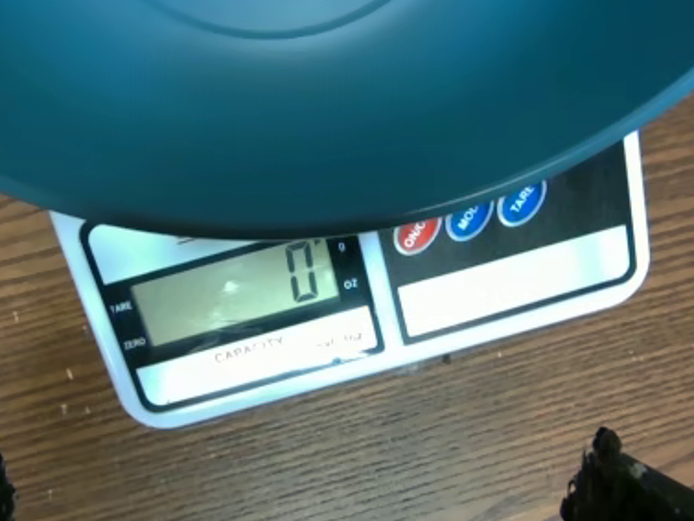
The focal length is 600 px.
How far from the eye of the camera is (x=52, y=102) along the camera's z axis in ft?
0.32

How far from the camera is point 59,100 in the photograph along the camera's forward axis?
3.88 inches

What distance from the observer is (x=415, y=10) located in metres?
0.14

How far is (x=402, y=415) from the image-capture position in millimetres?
185

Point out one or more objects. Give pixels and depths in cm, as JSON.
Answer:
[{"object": "white scale", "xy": [521, 275], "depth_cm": 16.7}, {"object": "blue bowl", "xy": [264, 45], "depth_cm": 14.4}]

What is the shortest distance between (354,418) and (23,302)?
0.340 feet

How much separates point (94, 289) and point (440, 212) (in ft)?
0.35

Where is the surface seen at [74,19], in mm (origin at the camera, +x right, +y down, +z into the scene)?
(-58, -51, 123)

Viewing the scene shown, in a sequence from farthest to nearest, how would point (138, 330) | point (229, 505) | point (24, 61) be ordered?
point (229, 505) → point (138, 330) → point (24, 61)

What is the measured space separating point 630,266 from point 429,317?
58 mm

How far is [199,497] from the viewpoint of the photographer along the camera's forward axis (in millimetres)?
180

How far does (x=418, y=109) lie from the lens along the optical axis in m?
0.11

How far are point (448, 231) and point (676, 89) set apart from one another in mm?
85

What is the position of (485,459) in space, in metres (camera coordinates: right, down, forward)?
(0.043, 0.062, 0.189)

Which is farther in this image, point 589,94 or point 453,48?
point 453,48

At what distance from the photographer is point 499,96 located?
0.340 feet

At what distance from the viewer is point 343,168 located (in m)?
0.10

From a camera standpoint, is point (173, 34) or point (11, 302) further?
point (11, 302)
